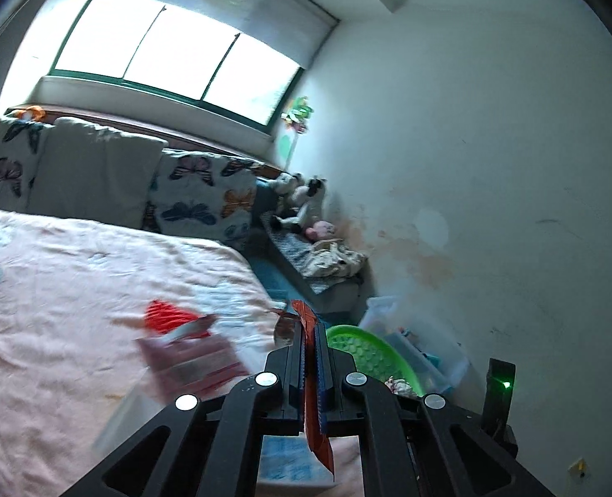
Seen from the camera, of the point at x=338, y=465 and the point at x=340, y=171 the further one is the point at x=340, y=171.
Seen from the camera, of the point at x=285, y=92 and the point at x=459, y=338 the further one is the point at x=285, y=92.
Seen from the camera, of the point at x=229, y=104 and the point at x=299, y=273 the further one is the point at x=229, y=104.
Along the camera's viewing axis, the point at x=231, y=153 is 1.6 metres out.
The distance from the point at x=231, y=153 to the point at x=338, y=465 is 1.8 metres.
